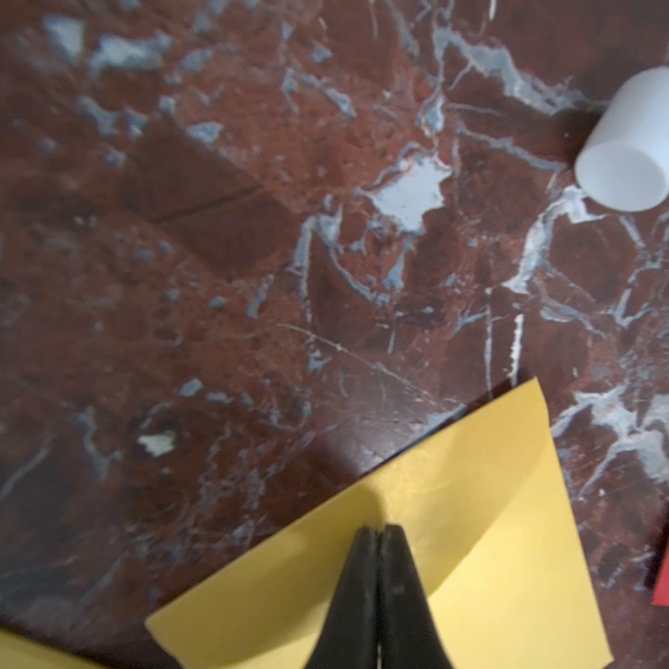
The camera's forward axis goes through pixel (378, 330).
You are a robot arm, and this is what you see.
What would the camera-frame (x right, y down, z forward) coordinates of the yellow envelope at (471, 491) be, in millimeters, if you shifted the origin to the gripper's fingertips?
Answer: (27, -8, 12)
